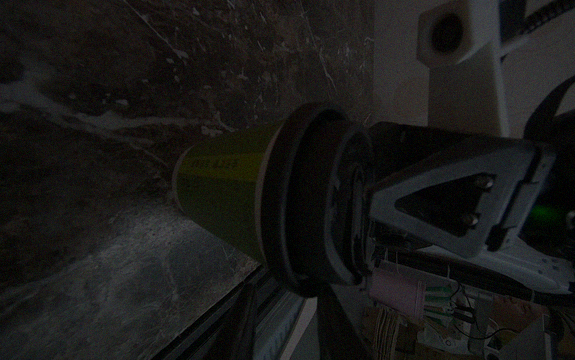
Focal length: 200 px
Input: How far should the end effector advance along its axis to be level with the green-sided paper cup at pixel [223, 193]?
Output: Approx. 2.0 cm
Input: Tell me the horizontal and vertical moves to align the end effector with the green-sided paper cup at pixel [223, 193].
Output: Left by 2.9 cm; up by 4.0 cm
